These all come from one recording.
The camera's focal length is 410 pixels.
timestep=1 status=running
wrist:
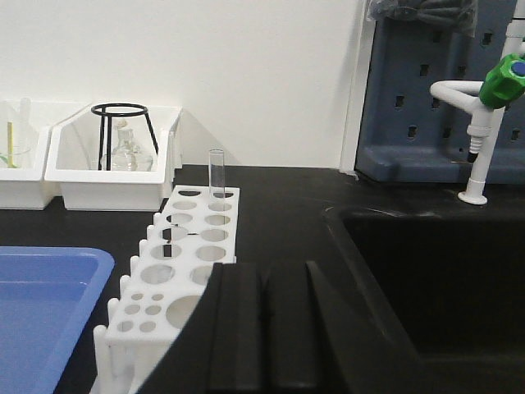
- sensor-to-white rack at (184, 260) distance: 0.302 m.
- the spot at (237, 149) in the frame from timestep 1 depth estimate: 0.790 m.
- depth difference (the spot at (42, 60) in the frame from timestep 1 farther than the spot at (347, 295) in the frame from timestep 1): 0.273 m.
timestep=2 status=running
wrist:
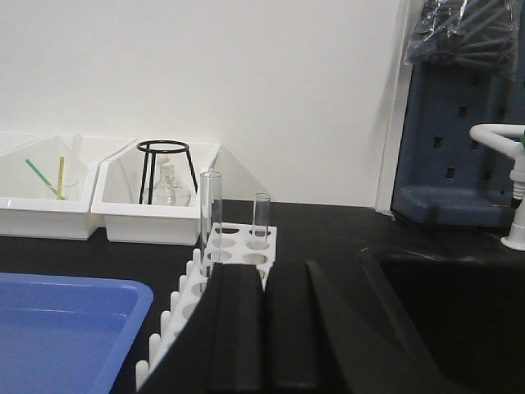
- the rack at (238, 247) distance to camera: 0.390 m.
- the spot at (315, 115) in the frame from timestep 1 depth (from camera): 0.777 m.
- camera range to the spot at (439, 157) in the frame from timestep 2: 0.754 m.
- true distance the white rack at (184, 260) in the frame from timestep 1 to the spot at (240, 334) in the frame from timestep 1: 0.229 m.
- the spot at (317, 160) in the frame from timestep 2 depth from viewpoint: 0.787 m.
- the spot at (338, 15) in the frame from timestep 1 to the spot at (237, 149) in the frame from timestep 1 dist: 0.301 m.
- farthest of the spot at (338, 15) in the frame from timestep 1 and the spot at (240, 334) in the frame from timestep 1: The spot at (338, 15) in the frame from timestep 1.
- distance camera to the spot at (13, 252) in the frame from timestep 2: 0.556 m.
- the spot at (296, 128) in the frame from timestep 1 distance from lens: 0.783 m.
